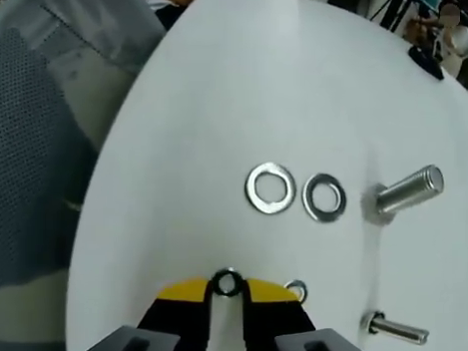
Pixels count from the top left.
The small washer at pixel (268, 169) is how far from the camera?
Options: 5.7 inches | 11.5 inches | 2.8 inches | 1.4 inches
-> 5.7 inches
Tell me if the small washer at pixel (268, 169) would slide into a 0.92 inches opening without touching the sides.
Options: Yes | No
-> No
